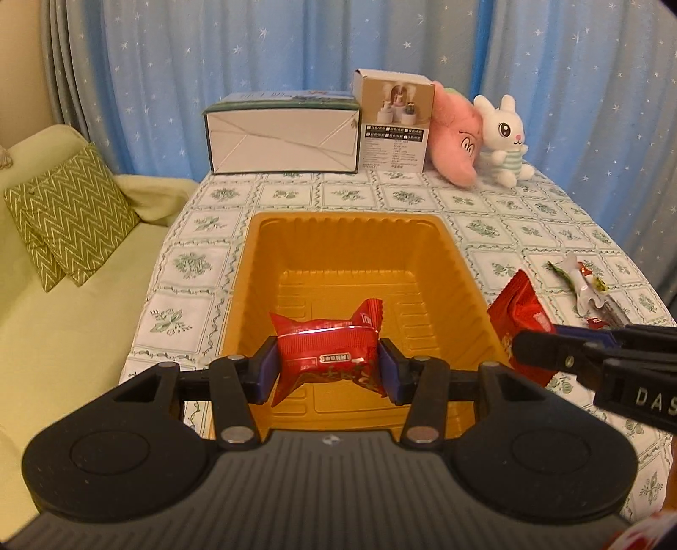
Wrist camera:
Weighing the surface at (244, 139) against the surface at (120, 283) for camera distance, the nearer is the surface at (244, 139).
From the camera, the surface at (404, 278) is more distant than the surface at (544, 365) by 9.4in.
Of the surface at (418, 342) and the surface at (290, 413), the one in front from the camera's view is the surface at (290, 413).
